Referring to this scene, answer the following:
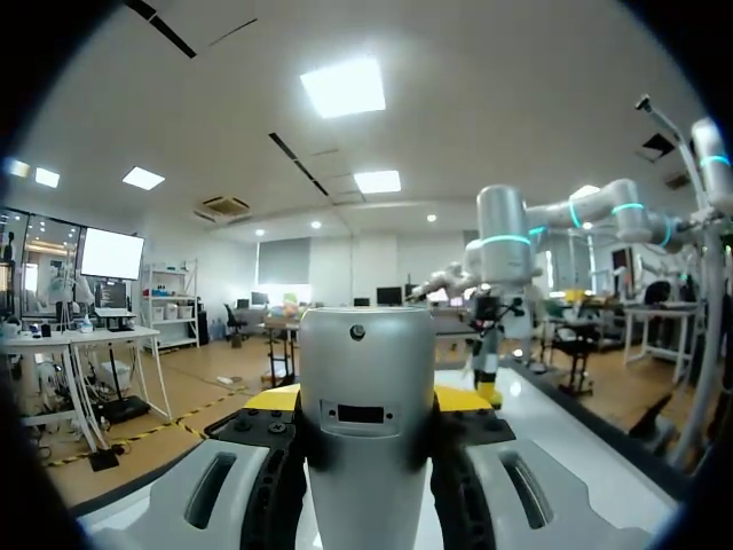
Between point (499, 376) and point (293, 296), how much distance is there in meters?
2.25

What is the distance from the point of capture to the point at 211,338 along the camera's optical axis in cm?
431.1

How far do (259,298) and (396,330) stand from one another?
5713 mm

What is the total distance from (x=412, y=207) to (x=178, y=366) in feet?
14.87

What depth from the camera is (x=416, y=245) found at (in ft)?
15.99

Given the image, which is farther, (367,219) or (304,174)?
(367,219)

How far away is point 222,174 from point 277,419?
3.51m

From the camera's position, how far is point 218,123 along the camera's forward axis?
1594 mm

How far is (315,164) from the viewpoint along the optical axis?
107.67 inches

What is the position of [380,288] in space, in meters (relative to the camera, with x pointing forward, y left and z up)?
(4.834, -0.172, -0.092)

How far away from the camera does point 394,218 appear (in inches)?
180.83

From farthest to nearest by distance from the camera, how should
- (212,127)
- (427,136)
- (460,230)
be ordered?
(460,230), (427,136), (212,127)

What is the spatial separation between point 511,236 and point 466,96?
2.02 meters

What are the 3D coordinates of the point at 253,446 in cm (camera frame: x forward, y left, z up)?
(5.5, 3.6, -4.9)

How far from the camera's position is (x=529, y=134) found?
6.068 ft

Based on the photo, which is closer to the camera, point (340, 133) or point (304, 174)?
point (340, 133)

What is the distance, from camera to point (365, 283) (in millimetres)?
4923

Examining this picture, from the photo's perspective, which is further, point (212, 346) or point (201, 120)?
point (212, 346)

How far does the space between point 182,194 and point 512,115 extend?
448.5 cm

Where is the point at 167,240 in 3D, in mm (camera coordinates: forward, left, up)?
(3381, 3926, 837)

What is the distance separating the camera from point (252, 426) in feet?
0.21

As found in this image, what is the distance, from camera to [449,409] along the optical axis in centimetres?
7.8

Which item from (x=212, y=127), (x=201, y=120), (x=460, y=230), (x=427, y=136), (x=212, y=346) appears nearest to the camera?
(x=201, y=120)
